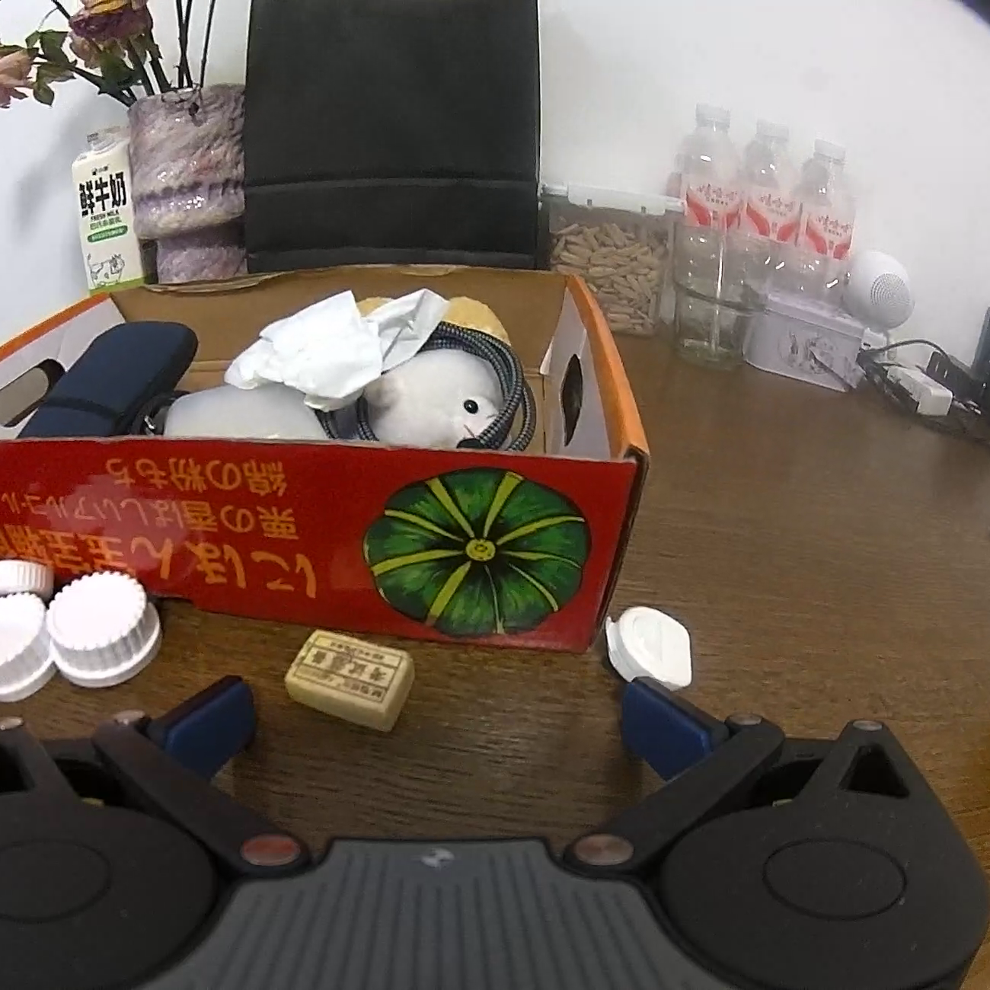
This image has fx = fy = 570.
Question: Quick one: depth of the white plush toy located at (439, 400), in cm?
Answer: approx. 22.7 centimeters

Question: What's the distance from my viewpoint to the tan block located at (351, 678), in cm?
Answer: approx. 15.0 centimeters

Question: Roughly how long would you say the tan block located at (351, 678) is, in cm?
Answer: approx. 3.4 centimeters

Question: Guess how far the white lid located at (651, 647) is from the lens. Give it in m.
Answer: approx. 0.157 meters

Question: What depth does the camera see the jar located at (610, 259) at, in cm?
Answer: approx. 39.8 centimeters

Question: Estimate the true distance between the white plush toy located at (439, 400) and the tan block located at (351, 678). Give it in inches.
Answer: approx. 5.0 inches

